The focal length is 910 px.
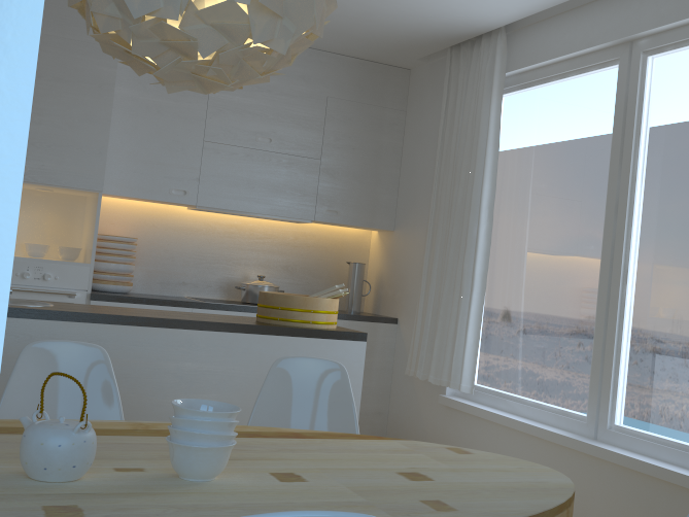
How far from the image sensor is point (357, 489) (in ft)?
6.65

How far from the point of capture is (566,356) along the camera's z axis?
457 centimetres

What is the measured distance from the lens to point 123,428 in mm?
2504

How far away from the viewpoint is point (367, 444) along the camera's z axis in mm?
2594

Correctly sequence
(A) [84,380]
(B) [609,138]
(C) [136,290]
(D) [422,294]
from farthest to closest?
(C) [136,290]
(D) [422,294]
(B) [609,138]
(A) [84,380]

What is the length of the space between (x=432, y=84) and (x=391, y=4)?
119 centimetres

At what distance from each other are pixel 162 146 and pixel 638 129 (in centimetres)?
297

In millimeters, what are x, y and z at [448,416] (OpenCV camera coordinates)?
(623, 945, 5438)

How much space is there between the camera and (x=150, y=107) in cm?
575

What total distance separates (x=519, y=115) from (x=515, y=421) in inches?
69.2

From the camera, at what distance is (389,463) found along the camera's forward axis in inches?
92.3

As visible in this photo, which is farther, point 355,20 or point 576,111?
point 355,20

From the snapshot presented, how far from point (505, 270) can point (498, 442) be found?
3.19 ft

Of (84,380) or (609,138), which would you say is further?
(609,138)

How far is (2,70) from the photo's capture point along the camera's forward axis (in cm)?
35

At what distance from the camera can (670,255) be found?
13.0 feet

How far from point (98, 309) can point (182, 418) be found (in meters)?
2.14

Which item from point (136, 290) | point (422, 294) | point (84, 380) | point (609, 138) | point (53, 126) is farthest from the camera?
point (136, 290)

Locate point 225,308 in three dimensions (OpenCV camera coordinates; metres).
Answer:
(-0.74, 0.31, 5.75)

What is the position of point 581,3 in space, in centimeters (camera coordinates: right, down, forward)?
(122, -131, 459)

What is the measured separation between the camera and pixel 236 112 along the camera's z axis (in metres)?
5.96

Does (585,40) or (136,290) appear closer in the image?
(585,40)

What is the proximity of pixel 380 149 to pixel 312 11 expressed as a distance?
4.33m
